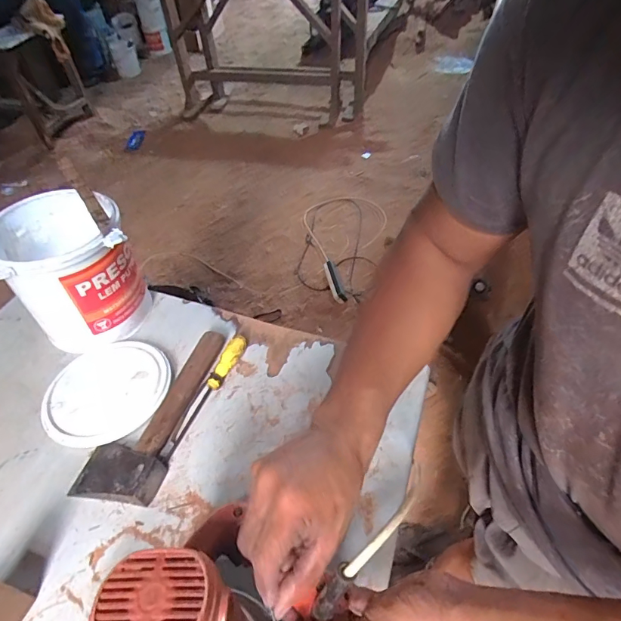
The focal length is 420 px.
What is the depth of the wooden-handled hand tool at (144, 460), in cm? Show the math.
Edges: (210, 331), (107, 499)
Physical size across the line of sight ~ 27.7 cm
Apparent size = sqrt((210 - 107)**2 + (499 - 331)**2) = 197 px
Distance from the camera = focal length * physical size / apparent size = 420 * 27.7 / 197 = 59.1 cm
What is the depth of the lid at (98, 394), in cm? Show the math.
Edges: (40, 418), (171, 372)
Physical size across the line of sight ~ 20.5 cm
Apparent size = sqrt((171 - 40)**2 + (418 - 372)**2) = 139 px
Distance from the camera = focal length * physical size / apparent size = 420 * 20.5 / 139 = 61.9 cm
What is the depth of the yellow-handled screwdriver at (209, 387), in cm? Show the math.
Edges: (243, 336), (164, 460)
Physical size across the line of sight ~ 21.7 cm
Apparent size = sqrt((243 - 164)**2 + (460 - 336)**2) = 147 px
Distance from the camera = focal length * physical size / apparent size = 420 * 21.7 / 147 = 62.0 cm
